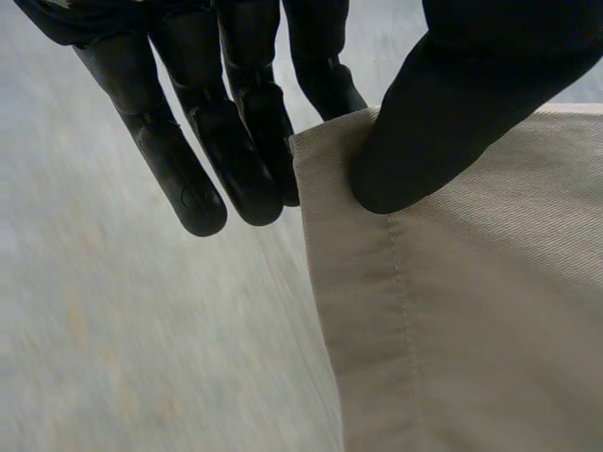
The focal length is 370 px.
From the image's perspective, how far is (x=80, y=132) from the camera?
0.69m

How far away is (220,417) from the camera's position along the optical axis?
60.2 cm

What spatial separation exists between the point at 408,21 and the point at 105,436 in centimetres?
115.9

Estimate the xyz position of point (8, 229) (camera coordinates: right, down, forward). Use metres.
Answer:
(-0.494, 0.000, 0.617)

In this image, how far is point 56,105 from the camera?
69.1 centimetres

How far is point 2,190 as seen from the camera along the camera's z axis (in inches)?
24.86

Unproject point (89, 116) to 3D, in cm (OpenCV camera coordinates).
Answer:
(-40.7, -21.5, 69.9)

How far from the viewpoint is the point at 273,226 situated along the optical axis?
73.5 centimetres

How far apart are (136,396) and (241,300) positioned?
0.23 meters

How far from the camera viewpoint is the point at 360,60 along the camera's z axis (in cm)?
94.4

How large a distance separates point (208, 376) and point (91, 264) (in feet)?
0.91

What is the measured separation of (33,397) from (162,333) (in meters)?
0.20

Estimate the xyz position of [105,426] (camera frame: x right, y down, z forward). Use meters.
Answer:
(-0.302, 0.303, 0.563)

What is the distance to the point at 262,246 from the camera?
719mm

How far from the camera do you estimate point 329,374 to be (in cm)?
66.6

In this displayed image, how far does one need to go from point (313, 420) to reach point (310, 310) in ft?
0.62

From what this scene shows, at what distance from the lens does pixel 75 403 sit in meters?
0.56

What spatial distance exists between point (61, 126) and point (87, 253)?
0.25m
